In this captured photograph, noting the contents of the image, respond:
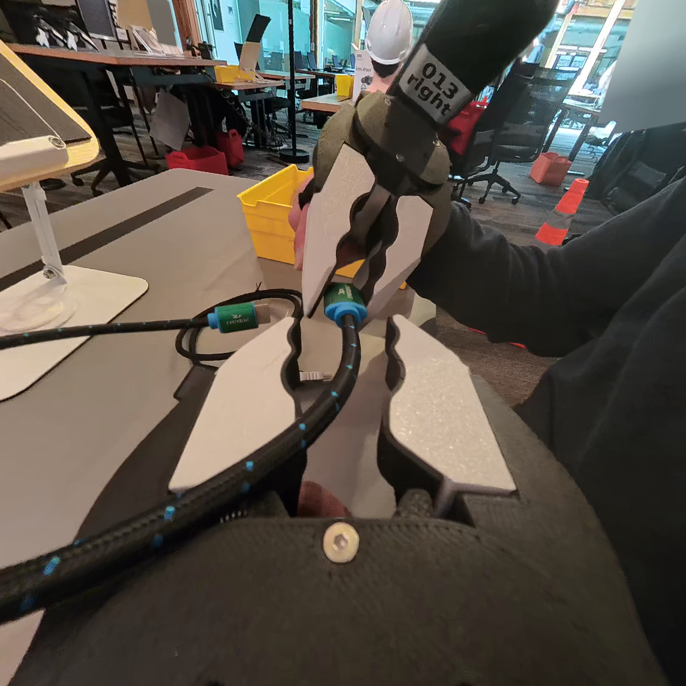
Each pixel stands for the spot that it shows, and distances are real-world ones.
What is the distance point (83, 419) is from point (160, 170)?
3.539 metres

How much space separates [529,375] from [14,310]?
5.223 ft

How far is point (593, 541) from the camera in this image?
52 mm

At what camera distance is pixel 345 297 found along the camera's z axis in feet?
0.458

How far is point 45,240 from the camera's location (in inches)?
14.24

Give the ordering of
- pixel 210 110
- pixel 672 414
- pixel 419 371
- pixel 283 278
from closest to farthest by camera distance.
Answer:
pixel 419 371, pixel 672 414, pixel 283 278, pixel 210 110

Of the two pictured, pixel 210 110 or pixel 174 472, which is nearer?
pixel 174 472

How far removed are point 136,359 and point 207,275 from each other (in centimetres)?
18.1

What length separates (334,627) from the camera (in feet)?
0.132

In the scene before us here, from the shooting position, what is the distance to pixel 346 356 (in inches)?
4.15

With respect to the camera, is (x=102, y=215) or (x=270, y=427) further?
(x=102, y=215)

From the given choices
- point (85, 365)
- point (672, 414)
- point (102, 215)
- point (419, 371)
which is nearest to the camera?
point (419, 371)

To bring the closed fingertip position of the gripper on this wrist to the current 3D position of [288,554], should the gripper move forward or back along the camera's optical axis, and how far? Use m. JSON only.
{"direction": "back", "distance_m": 0.095}

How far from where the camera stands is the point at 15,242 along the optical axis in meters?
0.483

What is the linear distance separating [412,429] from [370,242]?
0.162m

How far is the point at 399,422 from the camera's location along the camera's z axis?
0.075 meters

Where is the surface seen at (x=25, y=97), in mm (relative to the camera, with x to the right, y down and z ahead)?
(-340, -263, 309)

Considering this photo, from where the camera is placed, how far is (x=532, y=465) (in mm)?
65

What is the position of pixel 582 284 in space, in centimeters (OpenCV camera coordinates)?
(26.5, -6.5, 31.9)

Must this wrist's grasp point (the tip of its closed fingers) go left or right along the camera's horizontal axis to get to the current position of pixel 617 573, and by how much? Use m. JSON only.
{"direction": "right", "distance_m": 0.046}

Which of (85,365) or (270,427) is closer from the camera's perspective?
(270,427)

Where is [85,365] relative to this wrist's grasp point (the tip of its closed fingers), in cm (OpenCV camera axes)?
(-28.4, 3.5, 17.5)

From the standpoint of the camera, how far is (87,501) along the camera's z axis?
226mm

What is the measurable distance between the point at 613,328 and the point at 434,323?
7.70 inches

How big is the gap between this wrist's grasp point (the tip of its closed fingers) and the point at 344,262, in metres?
0.103

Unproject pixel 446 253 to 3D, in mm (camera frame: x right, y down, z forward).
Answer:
(107, -93, 298)

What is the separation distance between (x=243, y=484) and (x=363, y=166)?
171 mm
